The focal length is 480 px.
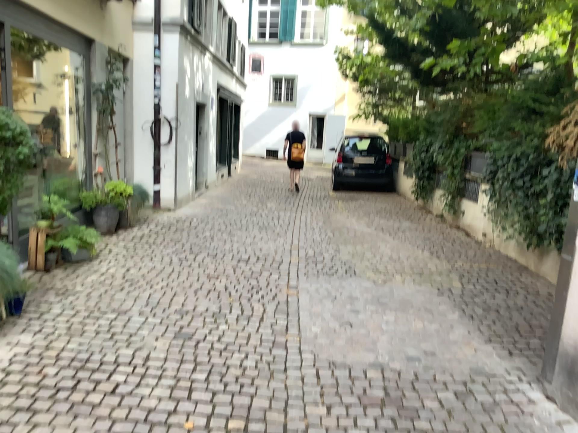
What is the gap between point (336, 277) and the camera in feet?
16.1

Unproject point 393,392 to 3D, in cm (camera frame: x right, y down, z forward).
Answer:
(62, 100, 273)

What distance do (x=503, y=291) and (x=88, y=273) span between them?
13.2 ft

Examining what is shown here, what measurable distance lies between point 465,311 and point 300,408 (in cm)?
216

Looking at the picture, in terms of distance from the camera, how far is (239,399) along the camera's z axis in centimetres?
257

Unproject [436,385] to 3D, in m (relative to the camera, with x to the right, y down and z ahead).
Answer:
(0.89, 1.00, 2.83)

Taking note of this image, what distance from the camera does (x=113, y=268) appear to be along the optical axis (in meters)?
4.64

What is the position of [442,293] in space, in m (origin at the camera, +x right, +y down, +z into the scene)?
(1.51, 0.73, 4.57)

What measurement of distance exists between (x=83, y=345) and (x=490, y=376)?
8.33ft

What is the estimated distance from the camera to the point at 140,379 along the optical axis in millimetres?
2684

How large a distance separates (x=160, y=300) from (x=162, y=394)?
1.44m

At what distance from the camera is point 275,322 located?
365cm

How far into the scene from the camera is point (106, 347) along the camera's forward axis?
3020 millimetres

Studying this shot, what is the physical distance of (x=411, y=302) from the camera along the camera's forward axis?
4266mm

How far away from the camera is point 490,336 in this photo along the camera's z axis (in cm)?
358

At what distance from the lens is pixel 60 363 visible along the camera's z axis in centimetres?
278

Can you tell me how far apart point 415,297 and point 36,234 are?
350 cm
